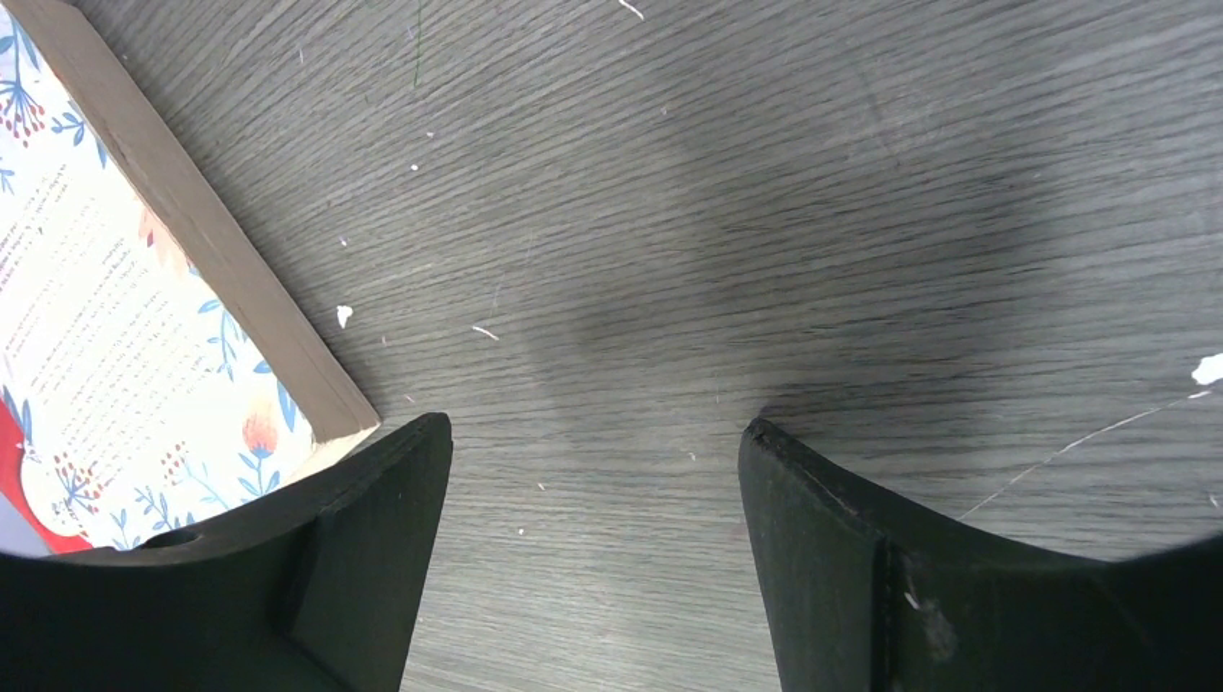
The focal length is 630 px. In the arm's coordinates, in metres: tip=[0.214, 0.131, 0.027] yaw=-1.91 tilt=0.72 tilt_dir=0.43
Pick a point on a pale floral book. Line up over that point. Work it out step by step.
Pale floral book: pixel (176, 411)
Spot straight below the gripper: (632, 398)
Offset right in the picture ≈ -0.157 m
Offset up in the picture ≈ -0.027 m
Picture right, in the arm's axes = (cos(yaw), sin(yaw)) = (cos(-1.91), sin(-1.91)) = (-0.333, -0.943)
Picture up, in the arm's axes = (-sin(yaw), cos(yaw)) = (0.943, -0.333)
Move = offset right · picture right + offset up · picture up = -0.157 · (-0.333, -0.943) + (-0.027) · (0.943, -0.333) = (0.027, 0.157) m
Target = tip + move = (0.214, 0.131) + (0.027, 0.157) = (0.241, 0.288) m
Distance to move = √(0.027² + 0.157²) = 0.159 m
Already lined up (within 0.02 m)? 0.159 ≥ 0.02, so no
